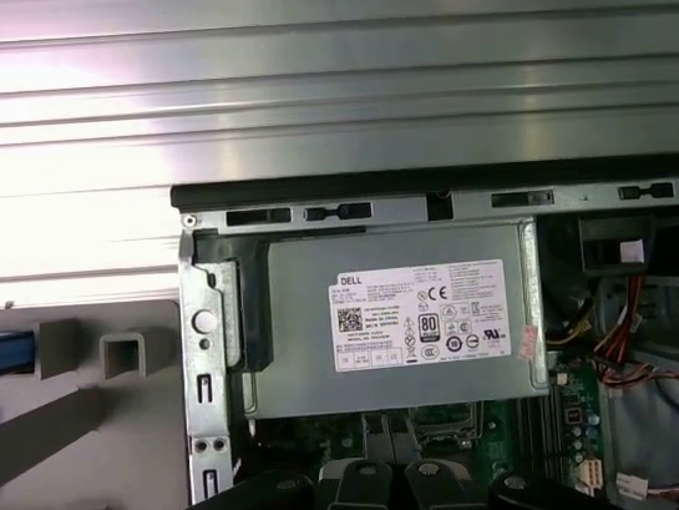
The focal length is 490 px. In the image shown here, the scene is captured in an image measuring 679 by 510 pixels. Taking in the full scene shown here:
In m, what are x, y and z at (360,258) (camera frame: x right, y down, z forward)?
(0.009, 0.002, 0.215)

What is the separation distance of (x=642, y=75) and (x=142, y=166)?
39.7 centimetres

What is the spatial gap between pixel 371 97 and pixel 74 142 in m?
0.231

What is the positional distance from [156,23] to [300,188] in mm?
265

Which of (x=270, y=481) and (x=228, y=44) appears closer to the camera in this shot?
(x=270, y=481)

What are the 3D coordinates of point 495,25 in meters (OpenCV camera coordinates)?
(0.123, -0.180, 0.378)

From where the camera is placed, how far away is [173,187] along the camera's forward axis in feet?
0.666

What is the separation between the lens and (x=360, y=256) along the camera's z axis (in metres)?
0.215

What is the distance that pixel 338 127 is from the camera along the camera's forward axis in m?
0.378

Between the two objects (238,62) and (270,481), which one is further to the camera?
(238,62)

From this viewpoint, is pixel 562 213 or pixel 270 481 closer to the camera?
pixel 270 481

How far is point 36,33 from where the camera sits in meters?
0.384

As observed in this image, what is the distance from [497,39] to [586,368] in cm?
25.9

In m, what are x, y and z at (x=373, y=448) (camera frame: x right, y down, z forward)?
(0.010, 0.056, 0.142)

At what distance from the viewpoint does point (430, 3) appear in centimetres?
37.9

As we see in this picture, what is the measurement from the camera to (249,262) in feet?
0.679

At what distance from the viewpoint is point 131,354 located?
13.85 inches

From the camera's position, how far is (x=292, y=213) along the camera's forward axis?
207 mm

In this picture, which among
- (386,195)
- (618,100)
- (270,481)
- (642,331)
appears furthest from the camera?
(618,100)

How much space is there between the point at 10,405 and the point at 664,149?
1.746ft

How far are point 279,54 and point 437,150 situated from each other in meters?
0.143

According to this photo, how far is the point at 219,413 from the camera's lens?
20.0 centimetres

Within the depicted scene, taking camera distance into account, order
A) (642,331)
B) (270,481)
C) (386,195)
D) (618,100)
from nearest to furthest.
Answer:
(270,481)
(386,195)
(642,331)
(618,100)
